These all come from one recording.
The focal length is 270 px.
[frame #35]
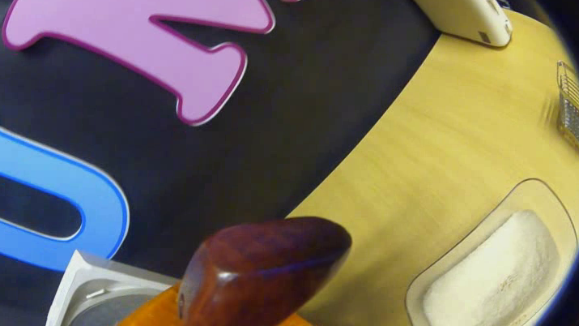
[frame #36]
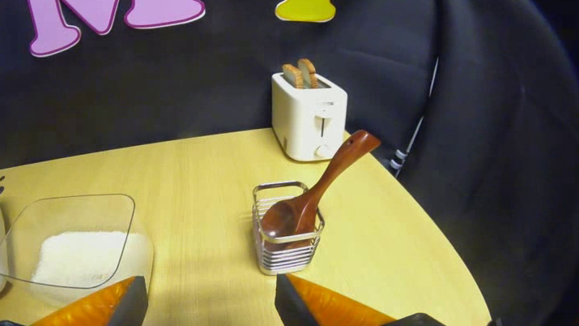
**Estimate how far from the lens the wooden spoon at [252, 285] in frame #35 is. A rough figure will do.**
2 in

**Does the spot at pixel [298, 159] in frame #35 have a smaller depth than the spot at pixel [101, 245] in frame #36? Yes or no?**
No

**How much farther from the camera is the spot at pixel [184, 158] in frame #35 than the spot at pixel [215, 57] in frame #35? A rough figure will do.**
2 in

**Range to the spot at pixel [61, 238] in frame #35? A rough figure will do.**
10 in

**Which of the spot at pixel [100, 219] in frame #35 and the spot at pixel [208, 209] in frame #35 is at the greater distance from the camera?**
The spot at pixel [208, 209] in frame #35

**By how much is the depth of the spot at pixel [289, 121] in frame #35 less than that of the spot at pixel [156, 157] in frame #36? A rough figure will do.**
7 in

